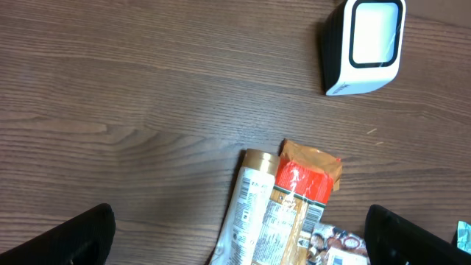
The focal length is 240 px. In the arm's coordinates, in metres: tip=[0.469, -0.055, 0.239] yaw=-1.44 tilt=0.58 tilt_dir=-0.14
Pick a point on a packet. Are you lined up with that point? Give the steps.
Packet: at (310, 168)
Where the gripper would land: (205, 175)
Gap right in the picture ≈ 0.142 m
Gap up in the picture ≈ 0.010 m
Picture right, in the arm's axes = (cos(yaw), sin(yaw)) = (cos(-1.44), sin(-1.44)) = (0.130, -0.991)
Picture up, in the arm's axes = (-sin(yaw), cos(yaw)) = (0.991, 0.130)
Move = gap right · picture right + gap up · picture up = 0.142 · (0.130, -0.991) + 0.010 · (0.991, 0.130) = (0.028, -0.139) m
New position = tip + move = (0.469, -0.055) + (0.028, -0.139) = (0.497, -0.194) m
Length of the move = √(0.028² + (-0.139)²) = 0.142 m
Lined up (within 0.02 m)? 0.142 ≥ 0.02, so no
